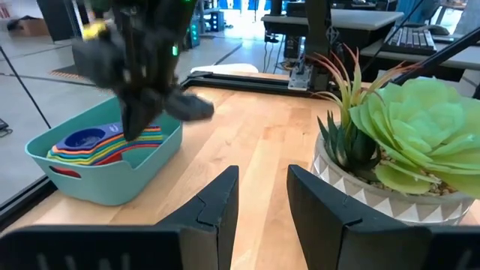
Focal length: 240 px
* **wrist-cam vertical offset from the gripper axis to the basket at x=112, y=180:** down by 9.0 cm
* **the cups at x=95, y=142 side relative to gripper (left/right):** left
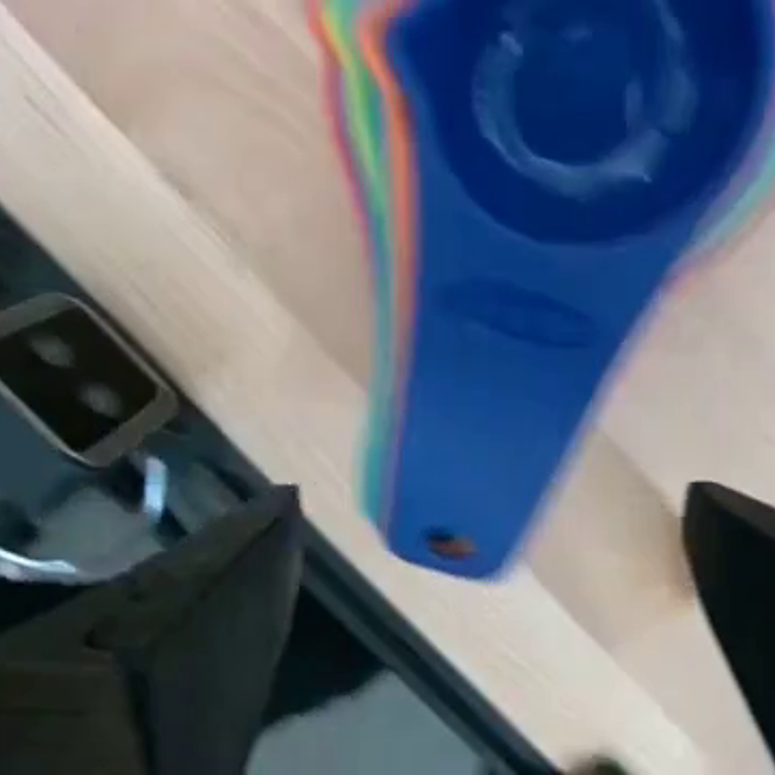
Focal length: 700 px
* **the black frame rail at x=222, y=466 side relative to gripper (left/right):** left
